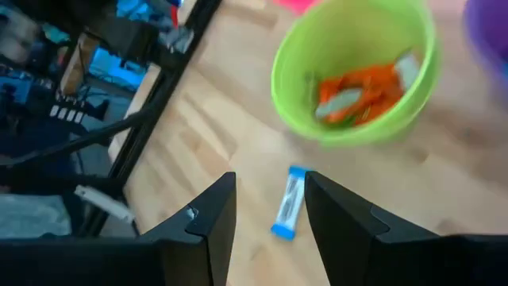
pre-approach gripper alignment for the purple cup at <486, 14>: 16 cm to the right, 8 cm up.
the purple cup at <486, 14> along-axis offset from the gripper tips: 12 cm.
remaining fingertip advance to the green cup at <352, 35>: 22 cm.
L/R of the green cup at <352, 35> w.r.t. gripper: Right.
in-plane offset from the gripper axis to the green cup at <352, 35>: 10 cm to the right, 7 cm up.
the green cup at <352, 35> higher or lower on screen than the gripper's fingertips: Higher.
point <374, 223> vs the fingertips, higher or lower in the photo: Lower.
